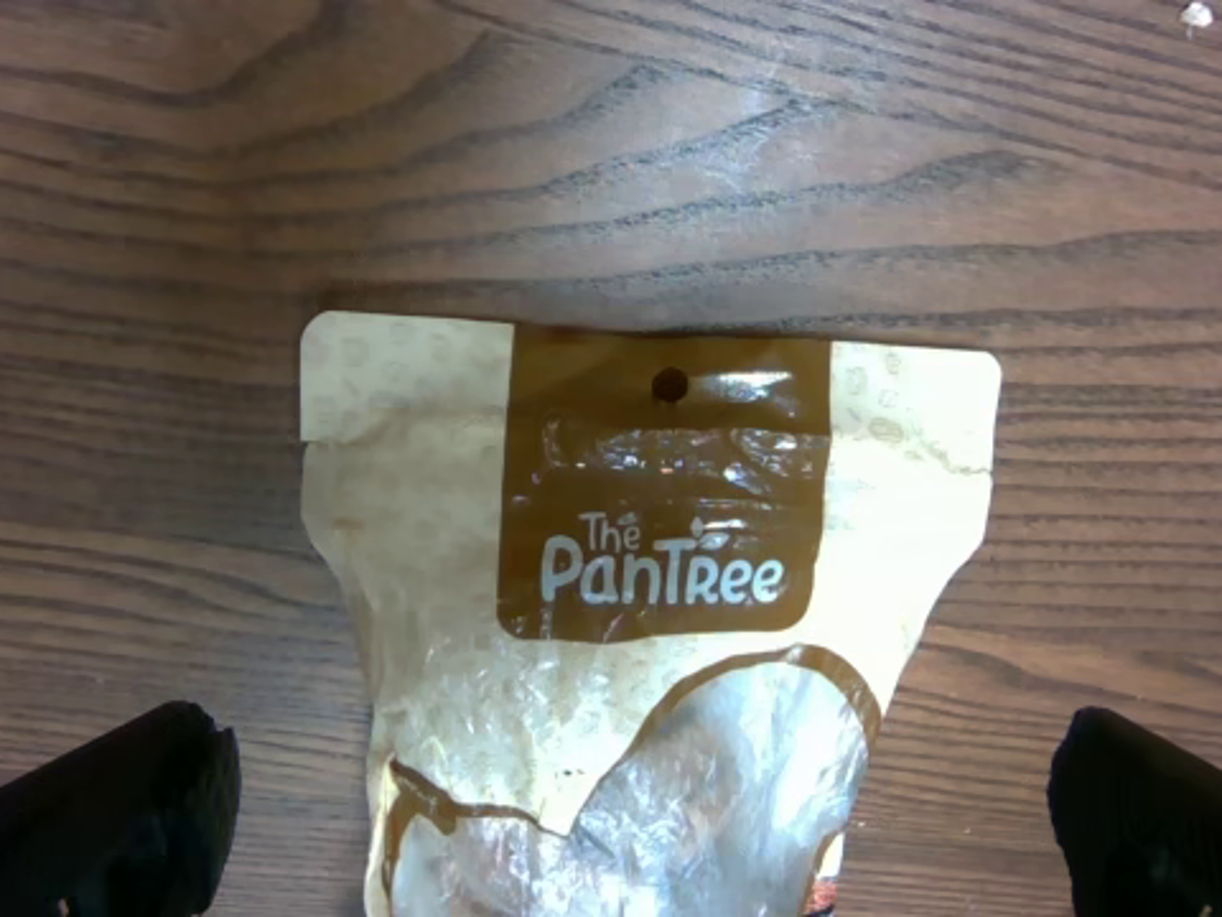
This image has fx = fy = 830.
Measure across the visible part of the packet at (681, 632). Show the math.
Actual span ≈ 13.4 cm
Edges: (355, 614), (914, 646)
Span in the image = √((914 - 355)² + (646 - 614)²) = 560 px
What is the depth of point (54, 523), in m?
0.19
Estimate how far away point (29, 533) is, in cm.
19.0
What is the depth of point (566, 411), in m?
0.17
